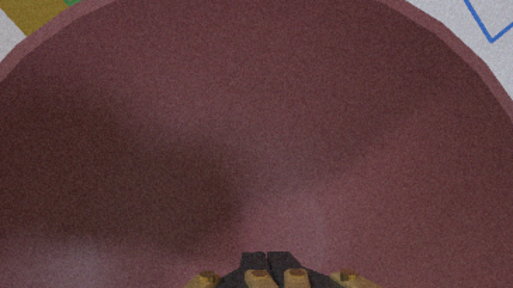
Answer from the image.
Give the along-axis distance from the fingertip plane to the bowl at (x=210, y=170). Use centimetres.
1.7 centimetres
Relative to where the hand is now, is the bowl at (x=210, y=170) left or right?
left
